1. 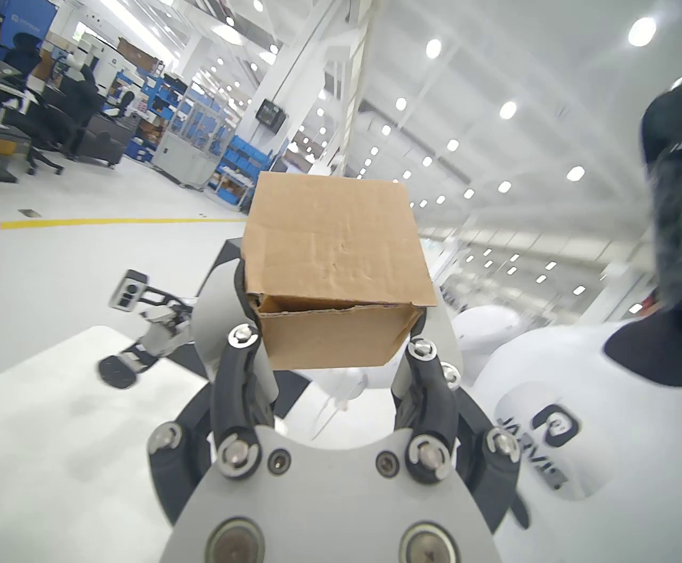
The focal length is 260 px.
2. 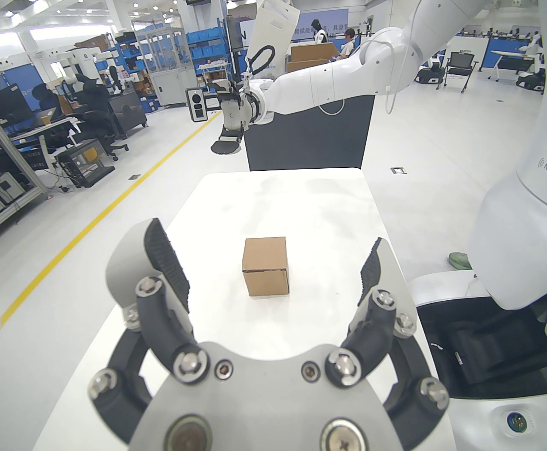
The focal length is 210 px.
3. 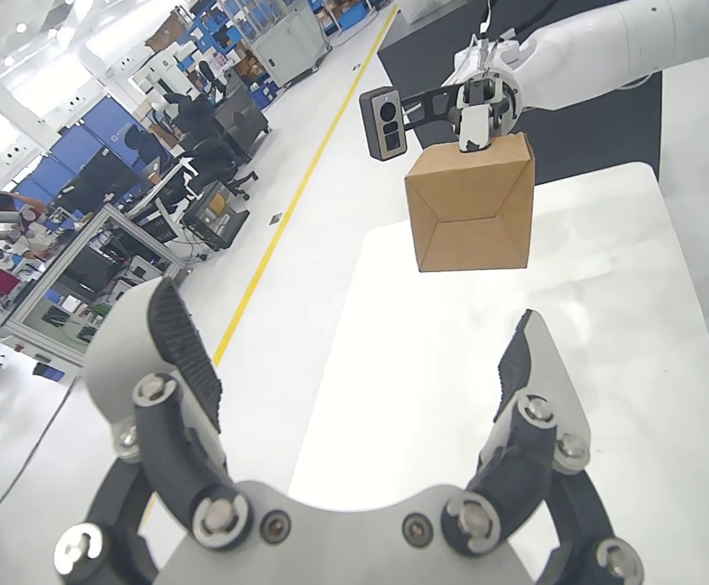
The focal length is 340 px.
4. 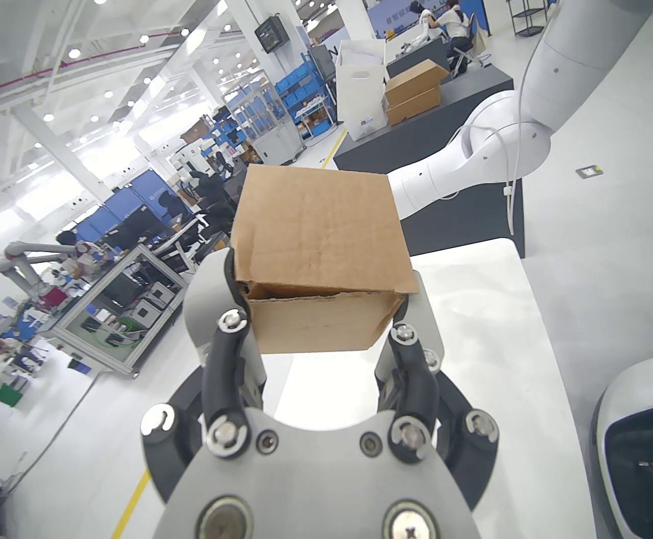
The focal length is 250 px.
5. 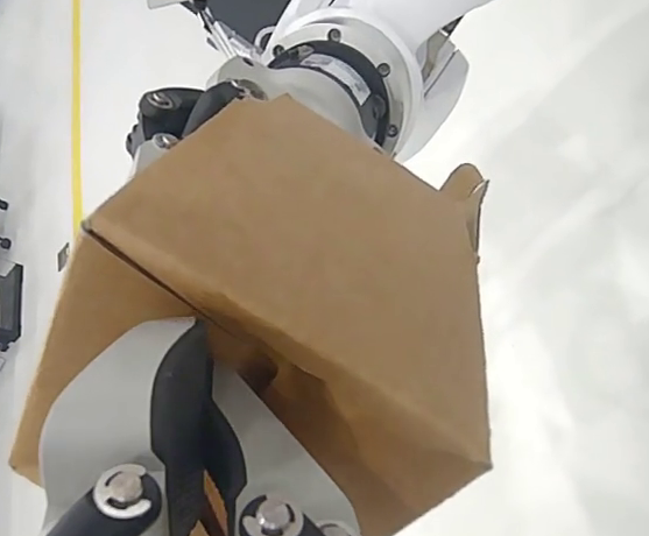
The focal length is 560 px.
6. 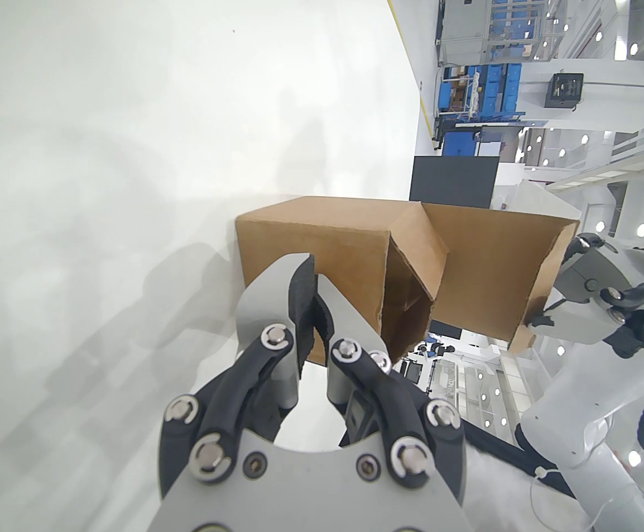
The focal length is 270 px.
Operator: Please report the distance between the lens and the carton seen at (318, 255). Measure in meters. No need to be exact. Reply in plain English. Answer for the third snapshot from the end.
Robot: The depth is 0.1 m.
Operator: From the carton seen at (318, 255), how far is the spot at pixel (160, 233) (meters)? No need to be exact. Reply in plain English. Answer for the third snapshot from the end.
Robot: ~3.4 m
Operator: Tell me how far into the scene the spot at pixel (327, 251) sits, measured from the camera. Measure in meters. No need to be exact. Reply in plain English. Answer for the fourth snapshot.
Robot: I'd say 0.1 m.
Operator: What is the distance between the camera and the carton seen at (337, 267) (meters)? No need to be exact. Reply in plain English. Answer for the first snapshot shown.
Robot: Maybe 0.1 m.
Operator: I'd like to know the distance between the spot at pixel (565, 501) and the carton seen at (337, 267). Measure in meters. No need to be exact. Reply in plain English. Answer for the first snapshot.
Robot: I'd say 0.2 m.
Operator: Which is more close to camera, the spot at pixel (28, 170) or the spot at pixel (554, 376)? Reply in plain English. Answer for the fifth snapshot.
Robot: The spot at pixel (554, 376), it seems.
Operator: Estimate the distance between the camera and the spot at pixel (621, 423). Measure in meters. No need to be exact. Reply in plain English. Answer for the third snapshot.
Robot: It's 0.4 m away.
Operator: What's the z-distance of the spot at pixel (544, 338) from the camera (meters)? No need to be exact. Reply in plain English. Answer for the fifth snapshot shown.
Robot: It's roughly 0.5 m from the lens.
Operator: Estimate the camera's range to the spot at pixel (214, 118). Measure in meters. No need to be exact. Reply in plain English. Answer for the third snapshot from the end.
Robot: Its depth is about 6.6 m.
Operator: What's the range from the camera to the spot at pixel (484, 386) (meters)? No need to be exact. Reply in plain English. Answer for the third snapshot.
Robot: Close to 0.5 m.
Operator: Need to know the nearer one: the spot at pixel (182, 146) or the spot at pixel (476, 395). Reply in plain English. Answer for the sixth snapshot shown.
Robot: I'd say the spot at pixel (182, 146).
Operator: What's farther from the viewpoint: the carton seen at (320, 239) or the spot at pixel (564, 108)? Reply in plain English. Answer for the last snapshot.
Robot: the spot at pixel (564, 108)
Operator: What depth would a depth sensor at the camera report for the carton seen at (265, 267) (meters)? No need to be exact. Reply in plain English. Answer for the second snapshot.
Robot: Somewhere near 0.4 m.
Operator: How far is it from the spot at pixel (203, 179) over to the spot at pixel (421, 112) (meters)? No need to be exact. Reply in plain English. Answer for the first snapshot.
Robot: Approximately 5.7 m.
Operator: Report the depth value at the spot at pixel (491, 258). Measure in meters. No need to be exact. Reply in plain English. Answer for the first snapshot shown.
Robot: That's 7.4 m.
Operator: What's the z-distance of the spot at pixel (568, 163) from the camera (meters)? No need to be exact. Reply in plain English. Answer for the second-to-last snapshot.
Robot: Roughly 0.5 m from the viewpoint.
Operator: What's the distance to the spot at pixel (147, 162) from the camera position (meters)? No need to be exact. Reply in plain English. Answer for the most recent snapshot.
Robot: Roughly 0.1 m from the viewpoint.
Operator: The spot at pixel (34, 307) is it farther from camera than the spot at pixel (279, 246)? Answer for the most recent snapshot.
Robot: no
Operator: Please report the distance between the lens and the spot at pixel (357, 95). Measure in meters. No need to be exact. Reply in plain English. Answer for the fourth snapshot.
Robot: I'd say 1.0 m.
